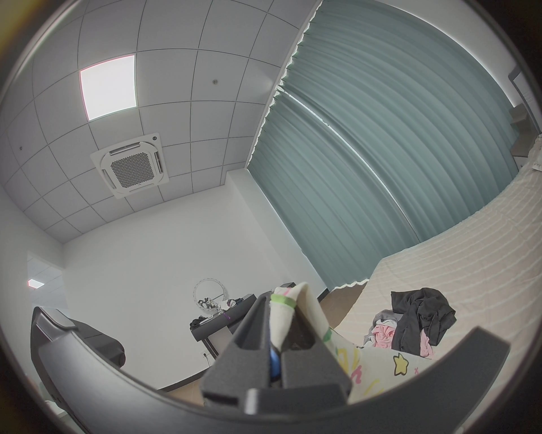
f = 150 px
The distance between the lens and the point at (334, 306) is six feet.
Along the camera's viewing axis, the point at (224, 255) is eight feet out.
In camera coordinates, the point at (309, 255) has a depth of eight feet.
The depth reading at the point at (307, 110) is five feet.
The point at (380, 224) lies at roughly four feet from the camera.
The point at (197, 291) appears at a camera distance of six feet.
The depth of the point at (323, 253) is seven feet.
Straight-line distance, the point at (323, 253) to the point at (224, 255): five feet.
